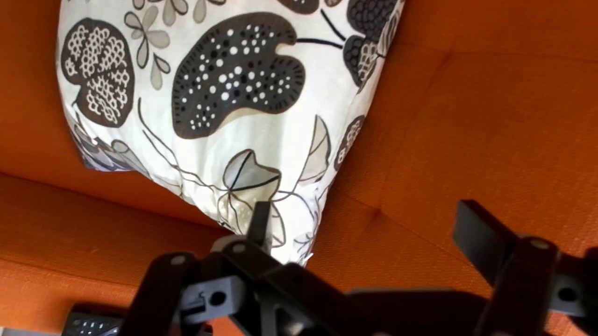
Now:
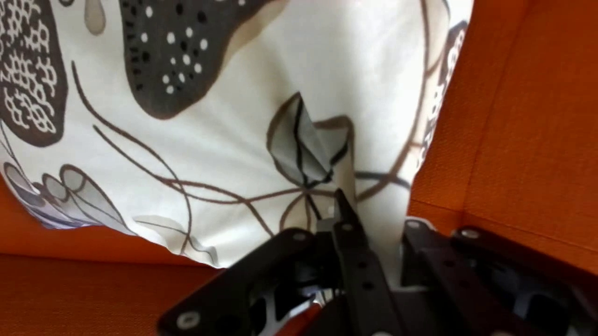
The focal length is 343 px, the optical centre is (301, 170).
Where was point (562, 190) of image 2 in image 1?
[433, 202]
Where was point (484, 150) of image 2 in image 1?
[396, 165]
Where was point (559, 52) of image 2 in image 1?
[451, 98]
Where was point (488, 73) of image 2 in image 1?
[409, 107]
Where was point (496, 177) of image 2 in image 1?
[399, 186]
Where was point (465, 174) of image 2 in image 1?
[382, 181]
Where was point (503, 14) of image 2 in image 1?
[426, 62]
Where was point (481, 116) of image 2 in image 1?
[399, 139]
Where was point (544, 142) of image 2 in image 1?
[431, 165]
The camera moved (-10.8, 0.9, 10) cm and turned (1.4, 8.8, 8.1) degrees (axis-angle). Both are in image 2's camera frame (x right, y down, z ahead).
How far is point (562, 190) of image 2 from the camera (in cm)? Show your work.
In image 1: (433, 202)
Lens distortion: small
Corrected for the turn = (433, 202) rotated by (-1.4, -8.8, -8.1) degrees = (379, 194)
Disparity in x = 379 − 562 = -183 px
Pixels from centre = 379 − 301 = 78 px
Depth = (focal length × move right − pixels from centre × move ahead) ÷ disparity = (343 × (-10.8) − 78 × 10) ÷ (-183) = (-3704.4 − 780) ÷ (-183) = -4484.4 ÷ (-183) = 24.5 cm
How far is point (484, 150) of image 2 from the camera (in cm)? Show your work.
In image 1: (396, 165)
Lens distortion: small
Corrected for the turn = (396, 165) rotated by (-1.4, -8.8, -8.1) degrees = (340, 164)
Disparity in x = 340 − 484 = -144 px
Pixels from centre = 340 − 301 = 39 px
Depth = (focal length × move right − pixels from centre × move ahead) ÷ disparity = (343 × (-10.8) − 39 × 10) ÷ (-144) = (-3704.4 − 390) ÷ (-144) = -4094.4 ÷ (-144) = 28.4 cm
